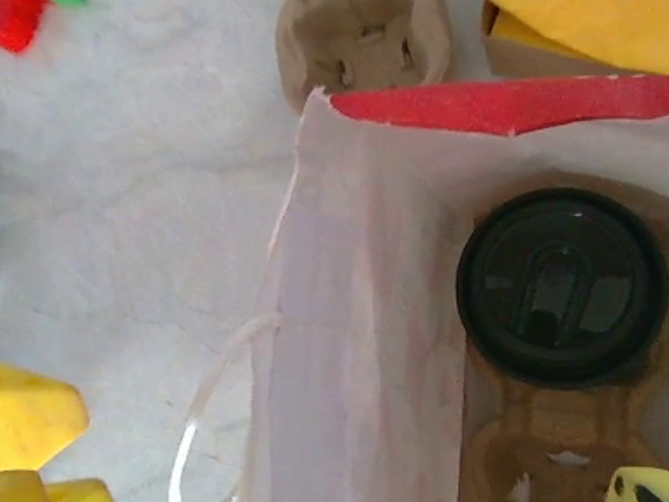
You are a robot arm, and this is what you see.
In this photo, of the spot at (194,179) and the spot at (546,458), the more distant one is the spot at (194,179).
Comparing how far the spot at (215,409) and the spot at (427,455) are from the camera, the nearer is the spot at (427,455).
Out of the spot at (250,116) and the spot at (666,353), closest to the camera is the spot at (666,353).
Measured from the camera, the spot at (431,306) is 317 mm away.
